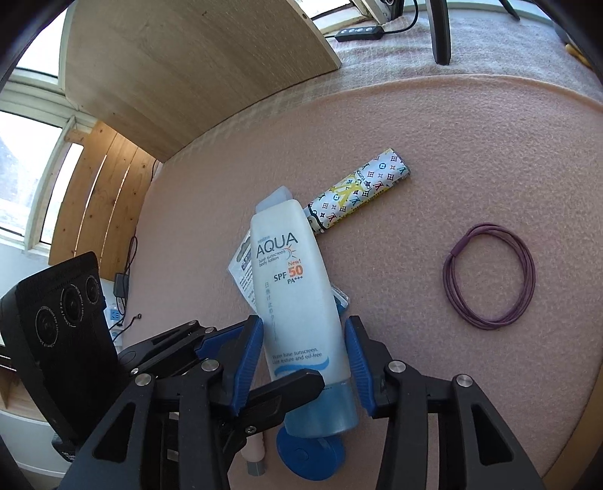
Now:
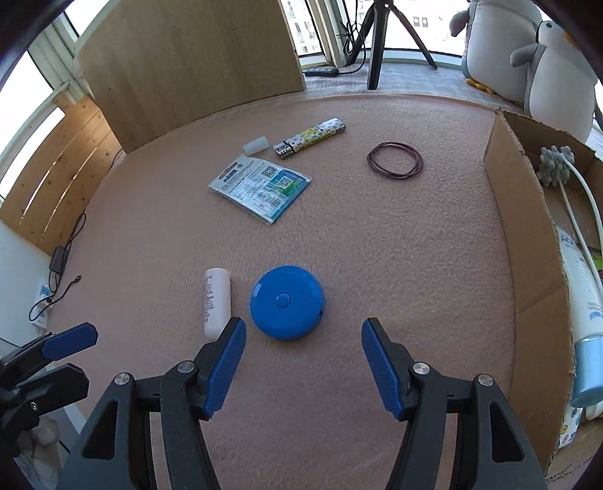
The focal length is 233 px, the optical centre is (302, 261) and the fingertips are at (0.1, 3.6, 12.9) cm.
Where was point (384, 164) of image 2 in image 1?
[470, 285]
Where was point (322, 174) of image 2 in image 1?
[367, 292]
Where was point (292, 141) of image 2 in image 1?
[321, 210]
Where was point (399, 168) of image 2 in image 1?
[493, 299]
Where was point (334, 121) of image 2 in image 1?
[388, 160]
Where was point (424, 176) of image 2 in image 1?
[527, 321]
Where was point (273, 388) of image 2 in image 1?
out of view
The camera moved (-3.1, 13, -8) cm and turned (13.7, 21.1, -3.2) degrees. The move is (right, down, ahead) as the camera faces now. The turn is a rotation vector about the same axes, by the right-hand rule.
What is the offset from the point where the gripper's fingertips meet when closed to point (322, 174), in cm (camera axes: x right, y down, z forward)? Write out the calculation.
Match in image 1: (367, 292)
Lens distortion: small
With the camera's turn undone = (367, 292) rotated by (-13.7, -21.1, 3.2) degrees = (277, 352)
Disparity in y = 352 - 174 = 178 px
Pixels from centre = 352 - 261 = 91 px
Depth = (focal length * move down - pixels from centre * move ahead) / disparity = (233 * 13 - 91 * (-8)) / 178 = (3029 - (-728)) / 178 = 3757 / 178 = 21.1 cm
Right of the camera ≈ 1.9 cm
Down from the camera ≈ -8.3 cm
From the fingertips = (right, down, depth) - fingertips = (1.9, -8.3, 21.1) - (0.1, 3.6, 12.9) = (1.8, -11.9, 8.2) cm
If I closed now, would that point be between the fingertips? no
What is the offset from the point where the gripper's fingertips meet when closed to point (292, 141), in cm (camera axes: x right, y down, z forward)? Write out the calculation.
Match in image 1: (321, 210)
Lens distortion: too large to triangulate
Depth by eye ≈ 22.6 cm
Right of the camera ≈ -1.1 cm
Down from the camera ≈ -12.8 cm
From the fingertips = (right, down, depth) - fingertips = (-1.1, -12.8, 22.6) - (0.1, 3.6, 12.9) = (-1.2, -16.4, 9.7) cm
If I closed now, would that point be between the fingertips? no
